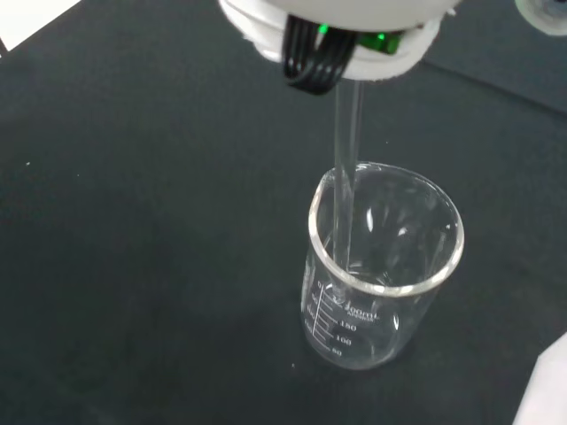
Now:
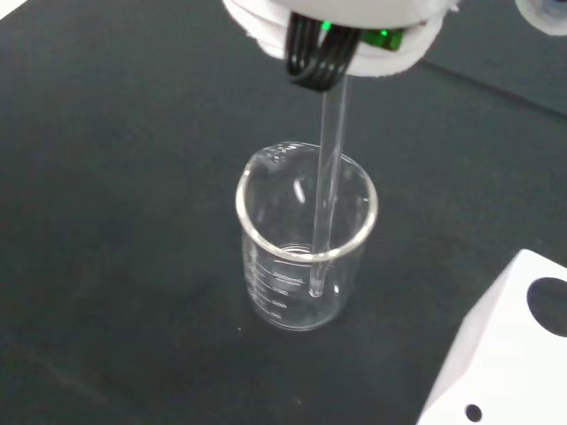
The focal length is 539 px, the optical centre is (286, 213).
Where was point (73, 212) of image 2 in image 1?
[115, 234]
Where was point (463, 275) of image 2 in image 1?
[535, 312]
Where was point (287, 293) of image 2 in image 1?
[355, 328]
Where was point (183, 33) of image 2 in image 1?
[226, 51]
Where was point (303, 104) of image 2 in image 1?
[352, 126]
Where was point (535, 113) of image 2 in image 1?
out of view
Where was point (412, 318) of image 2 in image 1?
[482, 358]
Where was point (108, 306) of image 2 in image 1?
[152, 337]
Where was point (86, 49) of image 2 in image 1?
[127, 65]
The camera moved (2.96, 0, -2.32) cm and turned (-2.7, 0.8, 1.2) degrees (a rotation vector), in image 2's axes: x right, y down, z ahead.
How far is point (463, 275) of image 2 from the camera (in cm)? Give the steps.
Match in image 1: (535, 312)
Lens distortion: small
Without the rotation = (535, 312) rotated by (2.7, -0.8, -1.2) degrees = (526, 280)
Shift in x = 526 - 463 = 63 px
Pixels from centre = 526 - 286 = 240 px
Depth = (focal length * move right - pixels from centre * move ahead) / shift = (539 * 2.96 - 240 * (-2.32)) / 63 = (1595.44 - (-556.8)) / 63 = 2152.24 / 63 = 34.2 cm
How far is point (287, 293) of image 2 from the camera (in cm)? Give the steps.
Match in image 1: (355, 328)
Lens distortion: small
Without the rotation = (355, 328) rotated by (2.7, -0.8, -1.2) degrees = (349, 300)
Shift in x = 349 - 287 = 62 px
Pixels from centre = 349 - 286 = 63 px
Depth = (focal length * move right - pixels from centre * move ahead) / shift = (539 * 2.96 - 63 * (-2.32)) / 62 = (1595.44 - (-146.16)) / 62 = 1741.6 / 62 = 28.1 cm
